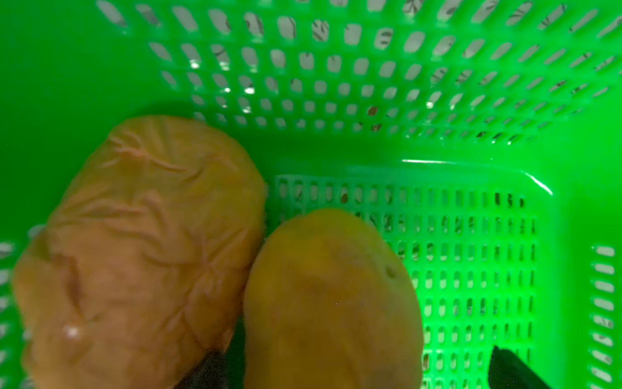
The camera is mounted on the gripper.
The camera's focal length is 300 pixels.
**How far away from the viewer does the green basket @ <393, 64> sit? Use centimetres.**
about 9.2 cm

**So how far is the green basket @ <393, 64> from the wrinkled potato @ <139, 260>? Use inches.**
about 3.6 in

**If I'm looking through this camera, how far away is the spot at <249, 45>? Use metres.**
about 0.091 m

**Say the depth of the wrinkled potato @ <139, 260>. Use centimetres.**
about 9.6 cm

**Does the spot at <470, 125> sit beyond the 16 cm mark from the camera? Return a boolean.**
false

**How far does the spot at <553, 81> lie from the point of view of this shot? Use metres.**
about 0.093 m

